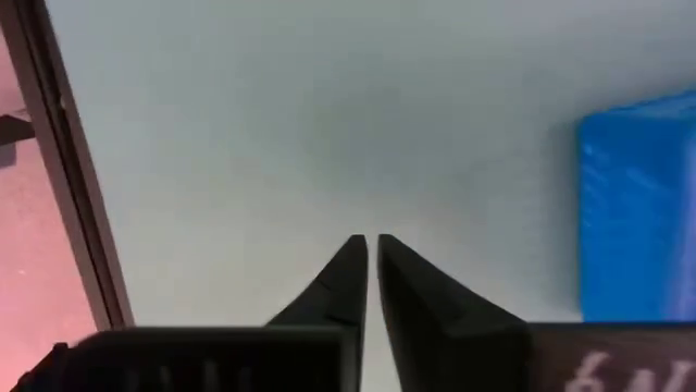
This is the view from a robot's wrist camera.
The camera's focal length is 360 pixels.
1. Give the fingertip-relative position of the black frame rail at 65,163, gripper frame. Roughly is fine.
Left 5 inches / up 1 inch / forward 1 inch.
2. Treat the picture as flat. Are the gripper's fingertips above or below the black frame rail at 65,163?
In the picture, the gripper's fingertips are below the black frame rail at 65,163.
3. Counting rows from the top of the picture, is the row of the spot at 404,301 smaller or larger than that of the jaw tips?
The row number is larger for the spot at 404,301.
